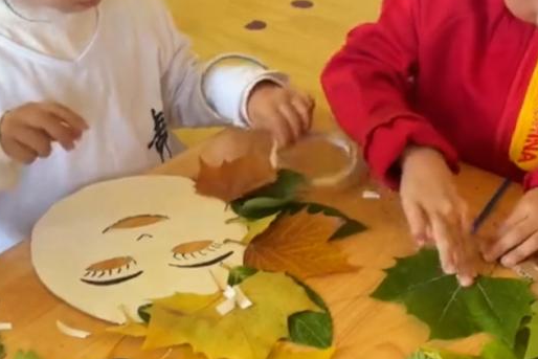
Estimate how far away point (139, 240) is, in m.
0.799
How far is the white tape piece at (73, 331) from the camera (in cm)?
70.4
